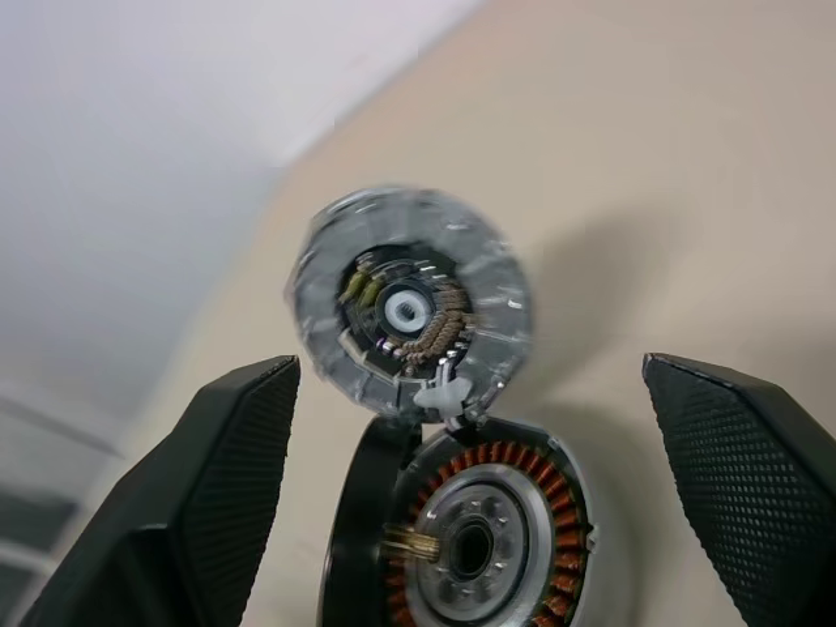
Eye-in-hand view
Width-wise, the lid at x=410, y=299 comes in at 8.3 cm.
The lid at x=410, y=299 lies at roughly 17.9 cm from the camera.
